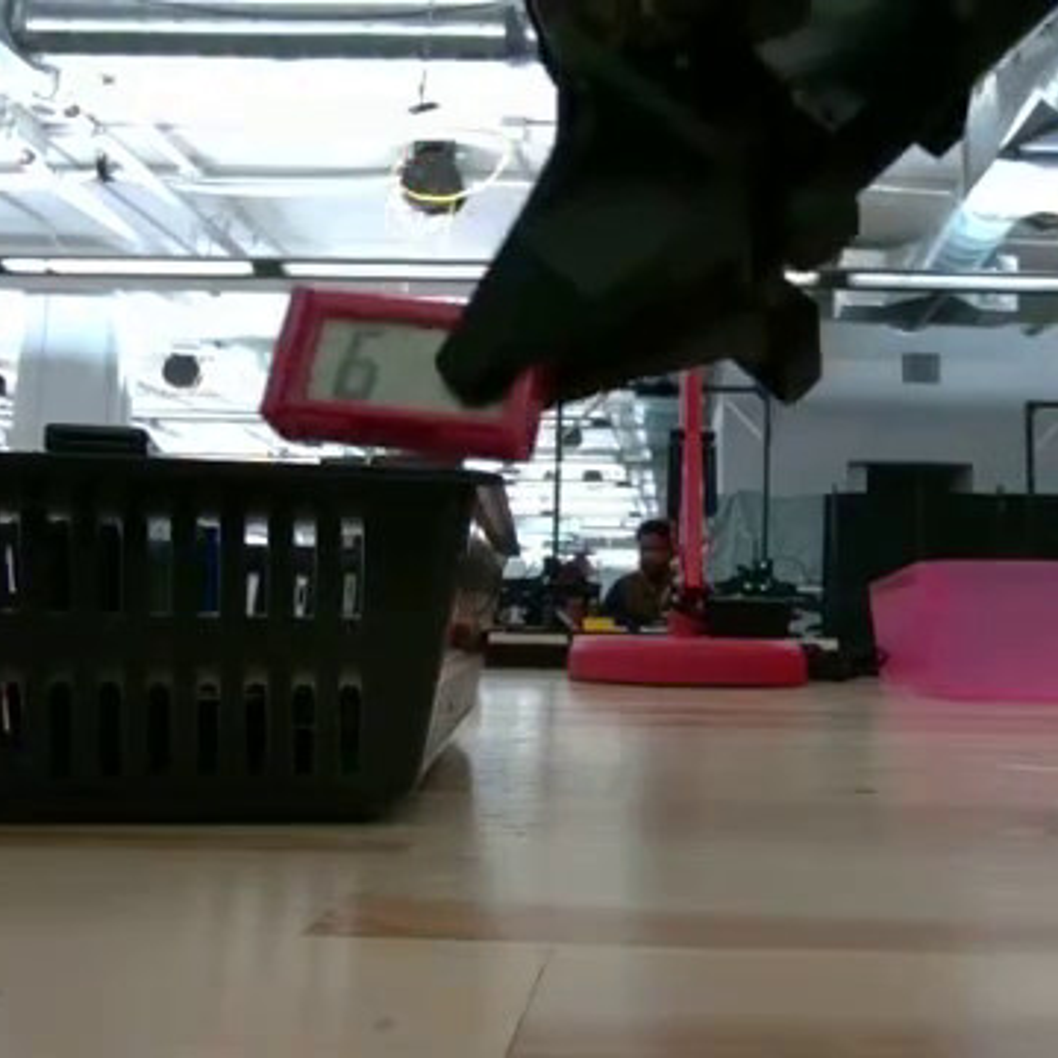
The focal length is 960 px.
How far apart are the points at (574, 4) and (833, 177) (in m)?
0.09
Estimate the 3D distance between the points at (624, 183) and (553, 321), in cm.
3.6
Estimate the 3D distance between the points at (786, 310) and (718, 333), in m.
0.05
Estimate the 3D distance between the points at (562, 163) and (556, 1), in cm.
6.9
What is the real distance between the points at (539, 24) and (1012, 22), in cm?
12.5
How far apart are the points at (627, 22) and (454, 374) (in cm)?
10.6
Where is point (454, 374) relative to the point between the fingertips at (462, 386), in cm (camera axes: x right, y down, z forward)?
0.0, -0.1, -1.1
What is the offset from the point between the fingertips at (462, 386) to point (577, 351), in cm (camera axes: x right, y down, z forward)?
2.7, -1.0, 0.8
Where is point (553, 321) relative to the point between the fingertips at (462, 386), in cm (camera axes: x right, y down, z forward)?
2.4, -1.2, -1.9
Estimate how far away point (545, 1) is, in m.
0.26
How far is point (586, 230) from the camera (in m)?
0.21
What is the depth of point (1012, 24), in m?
0.23
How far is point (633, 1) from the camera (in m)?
0.24
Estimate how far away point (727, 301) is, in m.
0.24
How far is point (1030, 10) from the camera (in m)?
0.23
